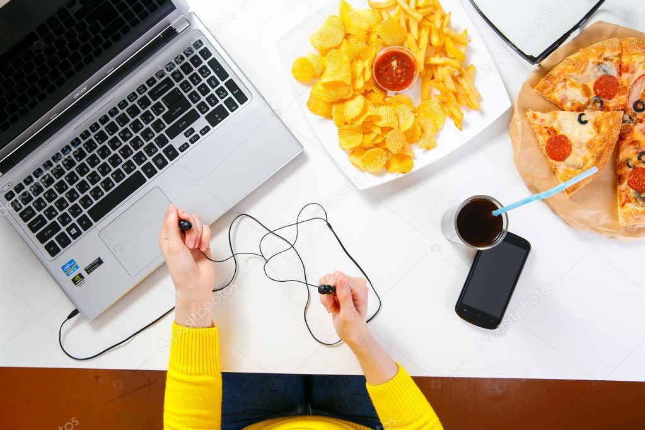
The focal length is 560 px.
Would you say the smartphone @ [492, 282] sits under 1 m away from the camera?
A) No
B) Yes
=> B) Yes
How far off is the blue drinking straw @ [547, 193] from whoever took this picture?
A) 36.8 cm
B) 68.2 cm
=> B) 68.2 cm
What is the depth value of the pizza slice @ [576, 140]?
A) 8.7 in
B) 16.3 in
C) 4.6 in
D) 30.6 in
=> D) 30.6 in
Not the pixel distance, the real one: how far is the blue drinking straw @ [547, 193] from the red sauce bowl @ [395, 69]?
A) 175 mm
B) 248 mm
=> B) 248 mm
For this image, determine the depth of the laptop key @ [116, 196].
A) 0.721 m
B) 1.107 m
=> A) 0.721 m
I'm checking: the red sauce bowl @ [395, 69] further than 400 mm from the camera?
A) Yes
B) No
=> A) Yes
